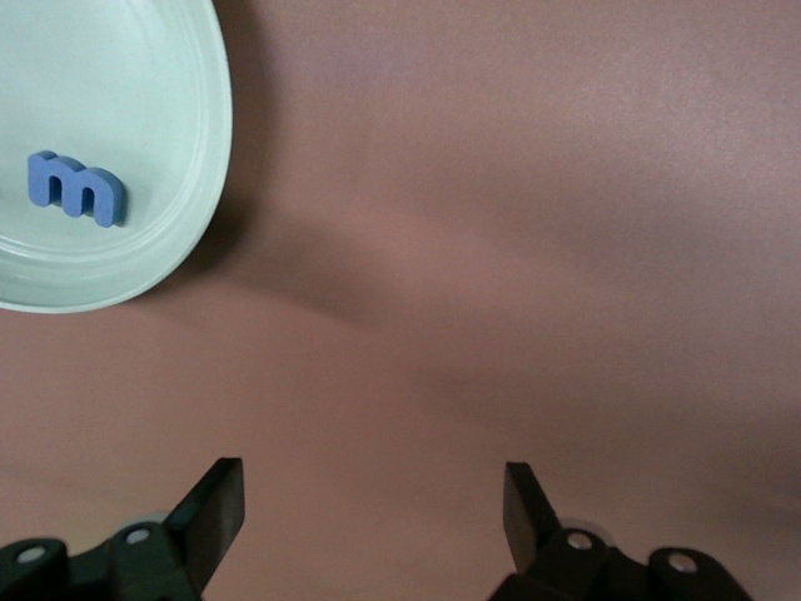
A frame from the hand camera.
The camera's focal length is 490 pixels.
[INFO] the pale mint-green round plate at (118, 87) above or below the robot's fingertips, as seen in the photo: above
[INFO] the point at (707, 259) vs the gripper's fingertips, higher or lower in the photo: higher
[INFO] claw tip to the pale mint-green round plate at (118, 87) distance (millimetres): 191
